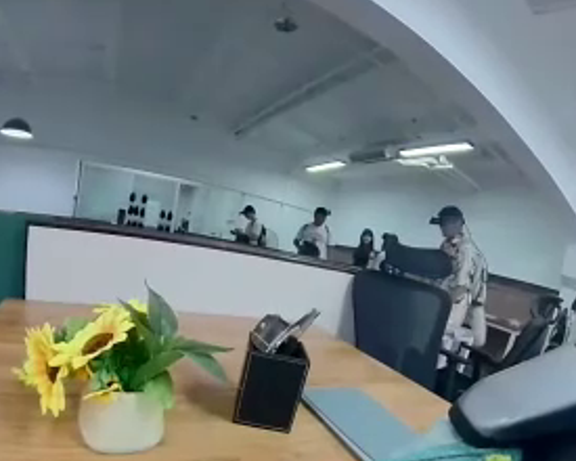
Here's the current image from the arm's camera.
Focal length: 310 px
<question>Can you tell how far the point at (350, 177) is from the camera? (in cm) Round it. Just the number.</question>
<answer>592</answer>
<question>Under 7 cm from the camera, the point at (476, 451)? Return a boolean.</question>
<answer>False</answer>
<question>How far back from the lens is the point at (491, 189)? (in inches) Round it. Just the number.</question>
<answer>182</answer>
